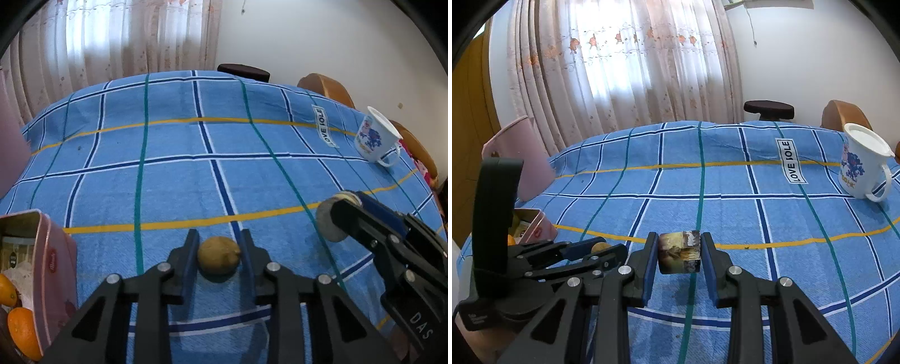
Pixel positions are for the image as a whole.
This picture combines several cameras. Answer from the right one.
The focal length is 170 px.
How far away from the viewer does the short round can seen at (680, 255) sit in metres? 0.110 meters
Any idea how far the short round can seen at (680, 255) is from the point at (584, 162) in metres? 0.378 meters
What's the camera's distance to the point at (662, 283) in metres? 0.144 meters
